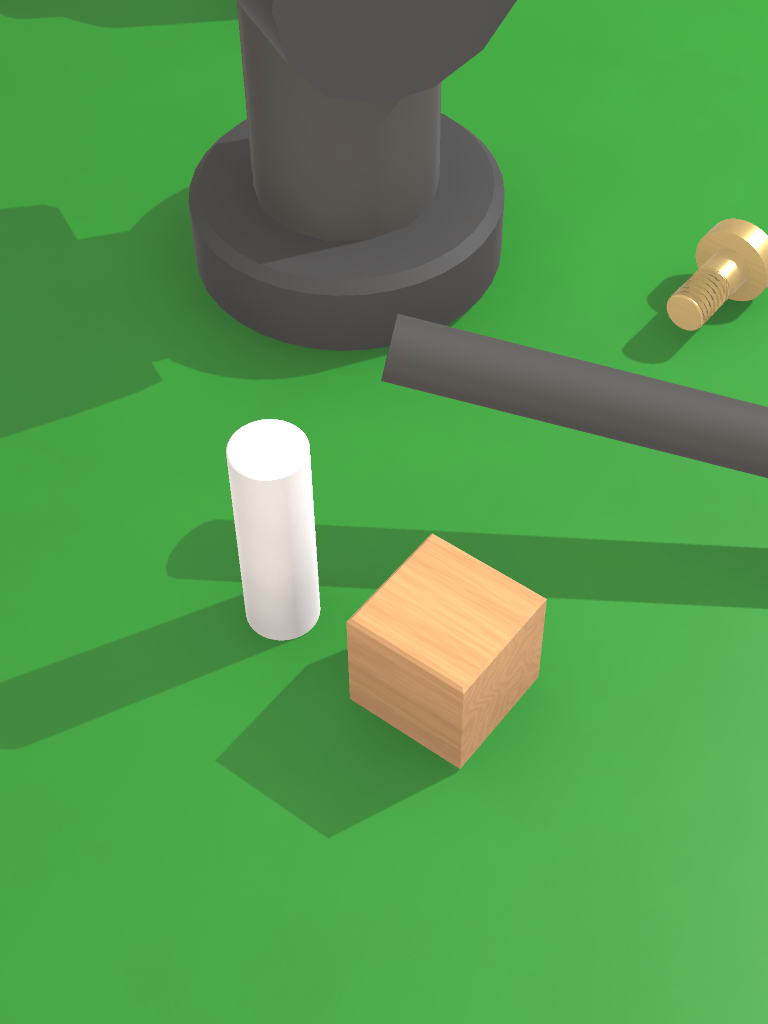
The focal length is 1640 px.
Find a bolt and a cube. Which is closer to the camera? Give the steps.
Bolt: pixel (722, 273), depth ≈ 60.3 cm
Cube: pixel (445, 649), depth ≈ 47.0 cm
Compare the depths: 47.0 < 60.3
Answer: cube
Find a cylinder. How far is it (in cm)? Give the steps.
Pixel: (275, 527)
Edges: (236, 532), (314, 526)
Apparent size = sqrt((314 - 236)^2 + (532 - 526)^2) = 78 px
Actual size ≈ 2.3 cm
Distance = focal length * actual size / apparent size = 1640 * 2.3 / 78 = 48.4 cm
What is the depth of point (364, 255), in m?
0.592
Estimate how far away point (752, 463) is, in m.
0.514
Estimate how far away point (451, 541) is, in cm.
55.0
